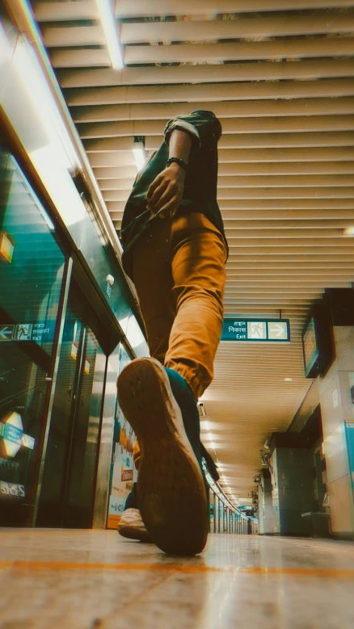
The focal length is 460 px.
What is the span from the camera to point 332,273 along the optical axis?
20.7ft

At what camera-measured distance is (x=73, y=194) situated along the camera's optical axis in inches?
163

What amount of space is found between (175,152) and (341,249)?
480 centimetres

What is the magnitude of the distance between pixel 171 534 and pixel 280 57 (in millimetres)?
3575

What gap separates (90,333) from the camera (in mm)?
5217

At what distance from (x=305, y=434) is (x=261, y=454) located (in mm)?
3823

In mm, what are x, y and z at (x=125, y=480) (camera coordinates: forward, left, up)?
(5939, 655, -2122)

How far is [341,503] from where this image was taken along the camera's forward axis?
20.3 feet

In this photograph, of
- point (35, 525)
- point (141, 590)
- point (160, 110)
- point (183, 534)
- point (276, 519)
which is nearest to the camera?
point (141, 590)

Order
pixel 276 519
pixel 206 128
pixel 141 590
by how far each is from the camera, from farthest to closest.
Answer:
1. pixel 276 519
2. pixel 206 128
3. pixel 141 590

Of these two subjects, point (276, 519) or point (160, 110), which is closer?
point (160, 110)

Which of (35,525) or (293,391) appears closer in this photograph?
(35,525)

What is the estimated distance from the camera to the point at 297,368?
29.5 feet

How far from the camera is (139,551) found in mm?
959

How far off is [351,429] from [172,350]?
563 cm

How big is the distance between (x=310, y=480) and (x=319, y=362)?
808 cm

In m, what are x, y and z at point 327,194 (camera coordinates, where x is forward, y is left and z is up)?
(4.89, -1.60, 1.28)

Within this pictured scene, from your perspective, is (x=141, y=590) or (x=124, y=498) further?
(x=124, y=498)

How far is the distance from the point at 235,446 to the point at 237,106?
13.9m

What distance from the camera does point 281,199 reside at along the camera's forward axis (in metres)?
5.07

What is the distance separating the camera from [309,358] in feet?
23.6

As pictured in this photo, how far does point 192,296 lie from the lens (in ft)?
4.23

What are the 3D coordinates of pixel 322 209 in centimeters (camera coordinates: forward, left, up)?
(517, -163, 118)
